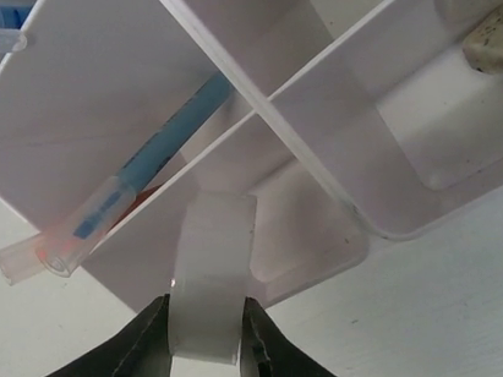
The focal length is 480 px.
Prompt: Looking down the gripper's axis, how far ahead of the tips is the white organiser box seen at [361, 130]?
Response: Roughly 5.0cm

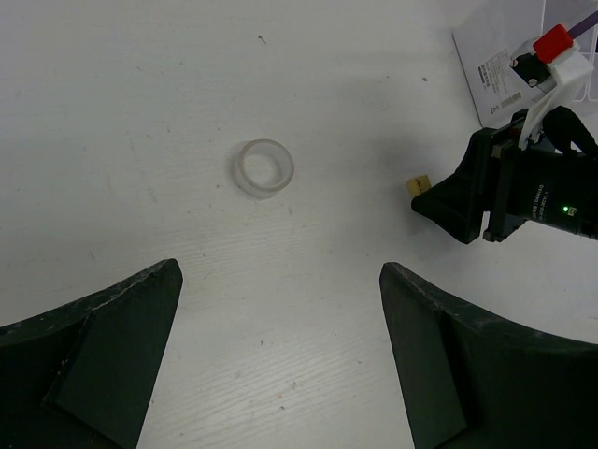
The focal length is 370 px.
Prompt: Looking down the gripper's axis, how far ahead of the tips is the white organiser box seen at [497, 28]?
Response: Roughly 36.5cm

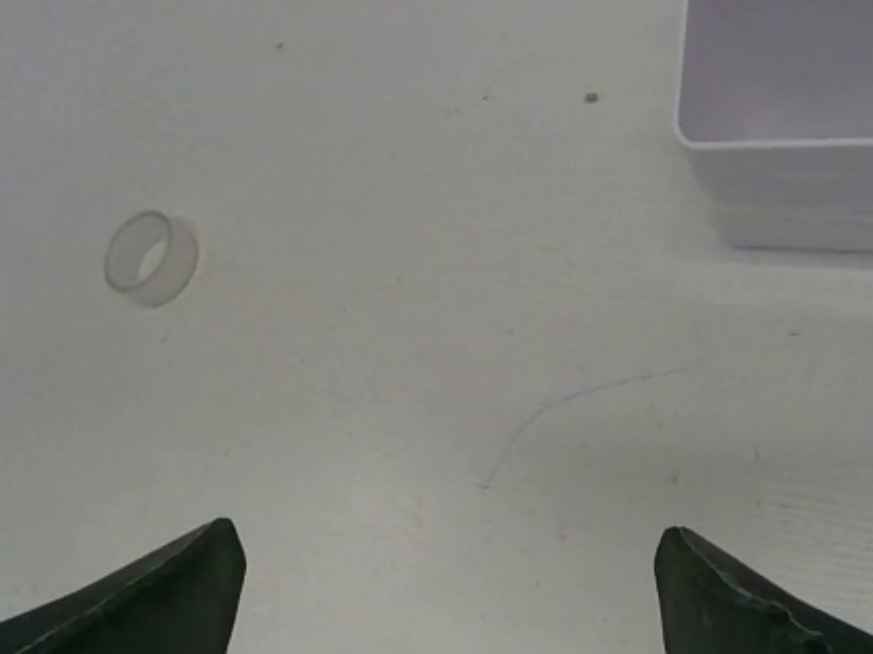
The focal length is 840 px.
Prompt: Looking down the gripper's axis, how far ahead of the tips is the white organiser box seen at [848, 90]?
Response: Roughly 19.5cm

